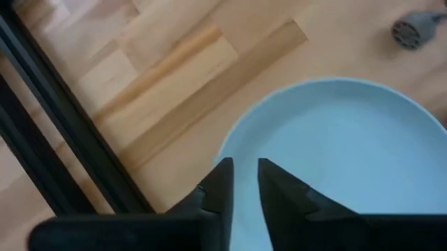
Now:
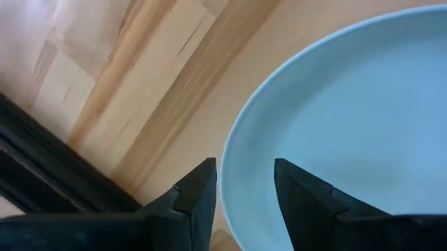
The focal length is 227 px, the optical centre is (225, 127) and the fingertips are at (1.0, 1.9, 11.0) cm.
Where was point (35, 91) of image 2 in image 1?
[83, 73]
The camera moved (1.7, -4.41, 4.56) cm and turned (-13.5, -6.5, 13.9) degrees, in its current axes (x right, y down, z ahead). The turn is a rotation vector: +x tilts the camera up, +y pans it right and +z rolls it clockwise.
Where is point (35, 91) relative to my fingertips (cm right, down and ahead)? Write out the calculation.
Match in image 1: (83, 73)
Lens distortion: small
Corrected for the turn = (83, 73) rotated by (13.5, 6.5, -13.9) degrees = (94, 53)
Shift in x = 94 - 35 = 59 px
Pixels from centre = 94 - 225 = -131 px
Depth = (focal length * move right - pixels from centre * move ahead) / shift = (227 * 1.7 - (-131) * 4.56) / 59 = (385.9 - (-597.36)) / 59 = 983.26 / 59 = 16.7 cm
Right of the camera: about -14.2 cm
Down from the camera: about -2.7 cm
From the fingertips = (right, down, depth) - fingertips = (-14.2, -2.7, 16.7) - (1.0, 1.9, 11.0) = (-15.2, -4.6, 5.7) cm
Is that point where the fingertips would close? no
